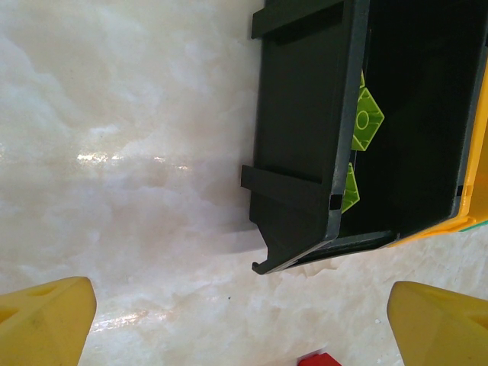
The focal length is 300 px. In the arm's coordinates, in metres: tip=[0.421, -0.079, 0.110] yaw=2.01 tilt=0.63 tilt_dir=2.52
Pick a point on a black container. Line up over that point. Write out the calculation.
Black container: pixel (301, 137)
Spot straight below the gripper: (153, 222)
Error right in the picture ≈ 0.061 m
Error up in the picture ≈ 0.048 m
Picture right, in the arm's axes = (cos(yaw), sin(yaw)) = (cos(2.01), sin(2.01)) = (-0.425, 0.905)
Picture up, in the arm's axes = (-sin(yaw), cos(yaw)) = (-0.905, -0.425)
Move = error right * picture right + error up * picture up = 0.061 * (-0.425, 0.905) + 0.048 * (-0.905, -0.425) = (-0.069, 0.035) m
Target = tip + move = (0.421, -0.079) + (-0.069, 0.035) = (0.352, -0.044) m
Distance to move = sqrt((-0.069)^2 + 0.035^2) = 0.077 m
Lined up before moving (within 0.02 m)? 0.077 >= 0.02, so no
